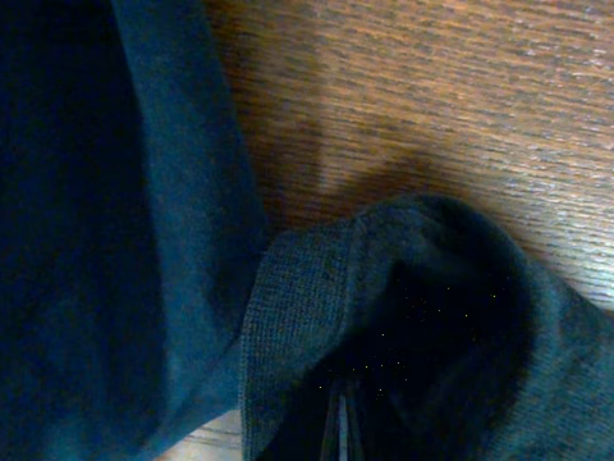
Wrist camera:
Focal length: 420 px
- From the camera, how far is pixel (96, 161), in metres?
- around 0.076 m
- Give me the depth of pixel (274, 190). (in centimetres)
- around 8.8 cm
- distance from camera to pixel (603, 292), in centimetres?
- around 8.5 cm
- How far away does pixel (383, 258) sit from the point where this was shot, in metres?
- around 0.083 m
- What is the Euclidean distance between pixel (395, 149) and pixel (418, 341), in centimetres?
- around 4.2 cm
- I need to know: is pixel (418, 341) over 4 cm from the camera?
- yep
